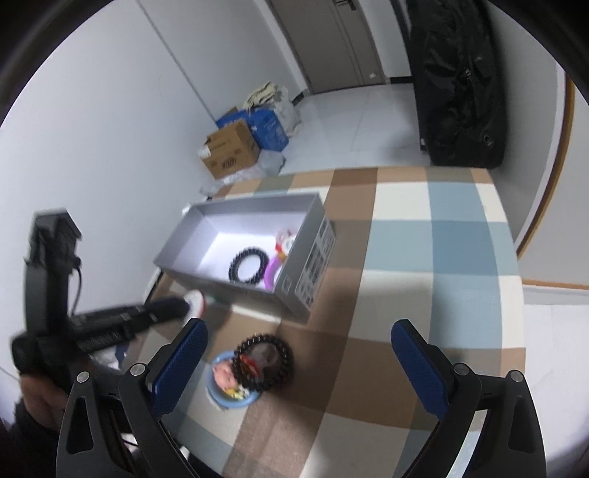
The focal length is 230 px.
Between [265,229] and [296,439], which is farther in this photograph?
[265,229]

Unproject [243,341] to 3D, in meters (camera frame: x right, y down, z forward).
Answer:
(-0.049, 0.074, 0.183)

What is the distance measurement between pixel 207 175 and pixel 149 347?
1.141 metres

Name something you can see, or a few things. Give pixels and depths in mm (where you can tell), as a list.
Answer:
- black bead bracelet [263, 364]
- blue badge [232, 389]: 157 mm

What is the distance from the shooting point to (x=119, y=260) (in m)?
0.774

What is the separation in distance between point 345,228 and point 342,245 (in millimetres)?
22

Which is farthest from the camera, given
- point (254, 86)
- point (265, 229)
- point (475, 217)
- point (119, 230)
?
point (254, 86)

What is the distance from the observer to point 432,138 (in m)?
0.361

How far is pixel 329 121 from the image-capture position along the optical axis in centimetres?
141.5

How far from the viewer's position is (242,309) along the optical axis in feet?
0.720

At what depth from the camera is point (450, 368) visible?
6.2 centimetres

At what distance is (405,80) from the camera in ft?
5.053

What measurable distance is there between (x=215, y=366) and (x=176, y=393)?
0.115 metres

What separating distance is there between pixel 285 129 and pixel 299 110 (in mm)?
666

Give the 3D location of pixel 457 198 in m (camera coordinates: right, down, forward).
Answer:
(0.171, -0.062, 0.198)

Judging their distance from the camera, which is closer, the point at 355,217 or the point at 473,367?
the point at 473,367

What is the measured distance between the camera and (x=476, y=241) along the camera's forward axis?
6.43 inches

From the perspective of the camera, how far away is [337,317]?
0.592 feet
